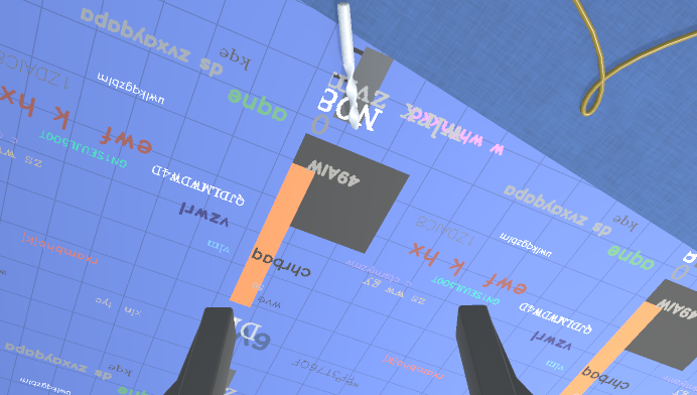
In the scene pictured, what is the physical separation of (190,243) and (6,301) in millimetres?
175

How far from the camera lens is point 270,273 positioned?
1.649 feet

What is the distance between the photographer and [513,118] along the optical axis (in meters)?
0.434

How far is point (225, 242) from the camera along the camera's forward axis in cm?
48.6

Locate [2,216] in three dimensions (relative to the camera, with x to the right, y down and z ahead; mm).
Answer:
(-269, 15, 471)

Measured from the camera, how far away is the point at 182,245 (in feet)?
1.598

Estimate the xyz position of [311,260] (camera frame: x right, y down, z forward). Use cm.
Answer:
(-3.0, 5.1, 49.6)

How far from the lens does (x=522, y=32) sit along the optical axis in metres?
0.404

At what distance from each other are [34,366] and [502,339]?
42.3cm

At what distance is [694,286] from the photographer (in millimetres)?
514

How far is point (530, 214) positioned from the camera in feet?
1.561

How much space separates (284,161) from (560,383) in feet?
1.104

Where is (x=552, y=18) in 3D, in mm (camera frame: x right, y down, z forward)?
(132, -116, 399)

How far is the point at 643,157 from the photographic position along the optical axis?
452 millimetres

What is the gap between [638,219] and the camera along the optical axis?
479 millimetres

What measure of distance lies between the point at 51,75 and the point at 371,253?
0.877ft
